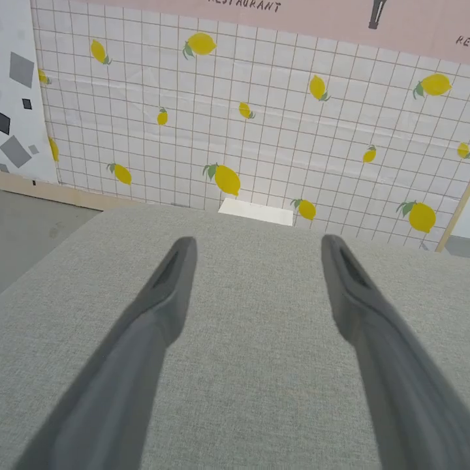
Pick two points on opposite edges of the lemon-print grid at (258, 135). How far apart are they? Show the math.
True size ~ 44.9 cm
Endpoints: (247, 200), (276, 32)
Apparent size = sqrt((276 - 247)**2 + (200 - 32)**2) = 170 px
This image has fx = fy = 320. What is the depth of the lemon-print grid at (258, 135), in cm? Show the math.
Depth = focal length * true size / apparent size = 320 * 44.9 / 170 = 84.5 cm
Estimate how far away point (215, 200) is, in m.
0.999
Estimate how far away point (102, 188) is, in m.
1.041
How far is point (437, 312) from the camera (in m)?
0.325
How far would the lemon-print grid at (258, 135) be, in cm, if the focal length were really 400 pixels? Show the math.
Depth = focal length * true size / apparent size = 400 * 44.9 / 170 = 105.6 cm
